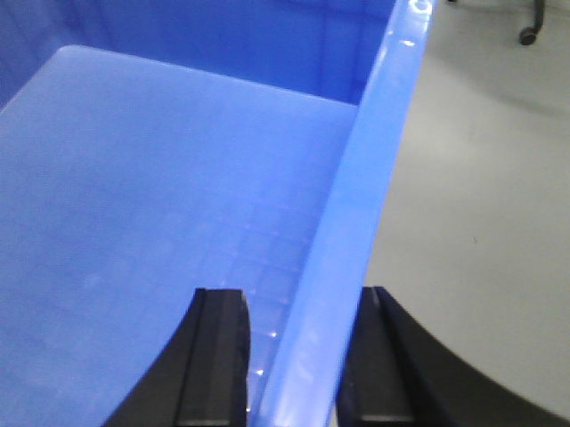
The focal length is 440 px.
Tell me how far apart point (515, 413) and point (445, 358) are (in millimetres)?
18

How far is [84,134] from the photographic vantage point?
340mm

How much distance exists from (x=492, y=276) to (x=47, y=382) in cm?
97.6

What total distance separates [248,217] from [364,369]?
0.709 feet

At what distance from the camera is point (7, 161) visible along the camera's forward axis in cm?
31.1

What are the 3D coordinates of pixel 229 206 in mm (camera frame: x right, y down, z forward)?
(-37, 5, 294)

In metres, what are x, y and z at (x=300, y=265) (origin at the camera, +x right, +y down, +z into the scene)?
(0.011, 0.046, 0.309)

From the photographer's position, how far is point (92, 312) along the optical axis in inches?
10.20

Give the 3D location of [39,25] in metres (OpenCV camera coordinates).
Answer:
(-0.217, -0.155, 0.392)

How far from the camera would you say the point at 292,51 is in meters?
0.363

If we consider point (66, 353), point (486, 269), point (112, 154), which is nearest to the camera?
point (66, 353)

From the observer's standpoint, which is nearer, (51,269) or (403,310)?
(403,310)

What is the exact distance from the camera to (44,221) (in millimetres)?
311

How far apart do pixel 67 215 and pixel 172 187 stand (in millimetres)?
79

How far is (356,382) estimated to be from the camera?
3.39 inches

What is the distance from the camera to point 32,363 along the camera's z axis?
25.8 cm

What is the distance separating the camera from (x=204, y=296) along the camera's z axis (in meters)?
0.110

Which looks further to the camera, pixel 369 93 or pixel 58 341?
pixel 58 341

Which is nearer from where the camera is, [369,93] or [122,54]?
[369,93]

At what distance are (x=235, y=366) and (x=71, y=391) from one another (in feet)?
0.679

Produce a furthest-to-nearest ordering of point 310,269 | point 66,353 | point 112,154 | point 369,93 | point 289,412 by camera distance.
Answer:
point 112,154 > point 66,353 > point 369,93 > point 310,269 > point 289,412

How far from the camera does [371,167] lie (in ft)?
0.431

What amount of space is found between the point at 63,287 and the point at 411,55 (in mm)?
245
